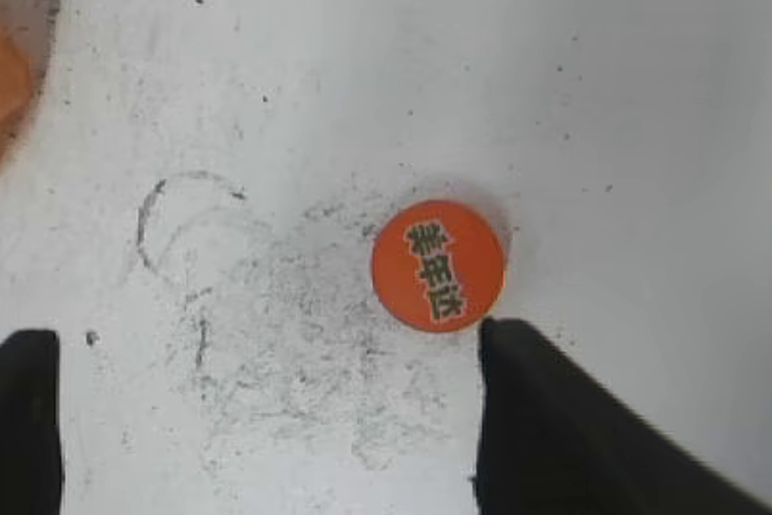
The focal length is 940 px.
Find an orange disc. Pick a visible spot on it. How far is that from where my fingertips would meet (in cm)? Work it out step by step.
Where the fingertips would meet: pixel (269, 403), depth ≈ 12.1 cm
Orange disc: pixel (438, 258), depth ≈ 20.5 cm
Ahead = object depth - fingertip depth = 20.5 - 12.1 = 8.4 cm
Right of the fingertips ≈ 3.6 cm
Down from the fingertips ≈ -1.4 cm
Straight-line distance = √(ahead² + right² + down²) = √(8.4² + 3.6² + (-1.4)²) = 9.2 cm
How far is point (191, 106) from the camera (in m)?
0.229
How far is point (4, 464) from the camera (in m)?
0.098
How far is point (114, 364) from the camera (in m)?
0.236
